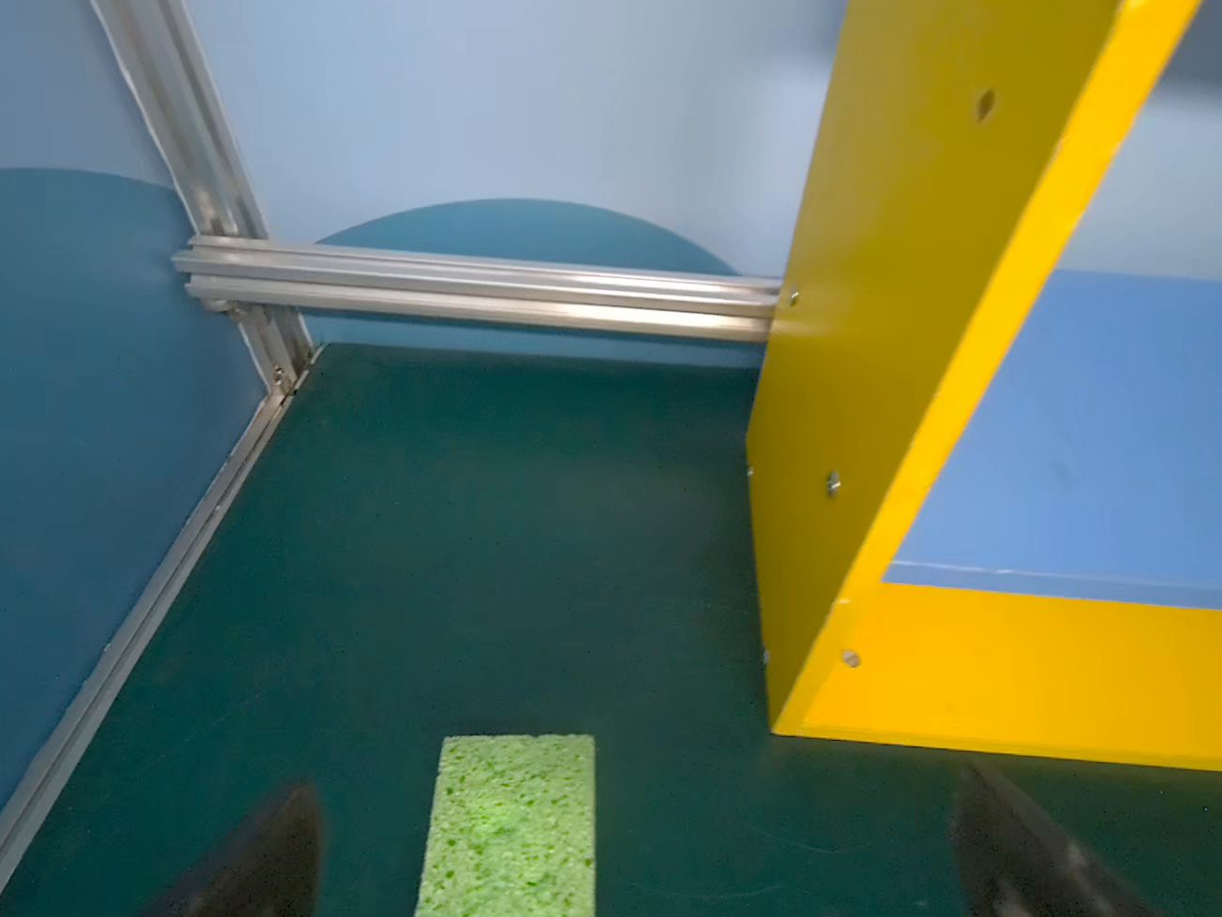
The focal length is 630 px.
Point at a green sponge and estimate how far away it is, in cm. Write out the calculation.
Location: (510, 837)
Edges: (428, 838), (593, 838)
Apparent span = 593 − 428 = 165 px
Real span ≈ 7.0 cm
Depth = focal length × real span / apparent span = 630 × 7.0 / 165 = 26.7 cm
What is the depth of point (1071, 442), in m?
0.266
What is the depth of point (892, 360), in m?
0.193
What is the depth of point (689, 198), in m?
0.422
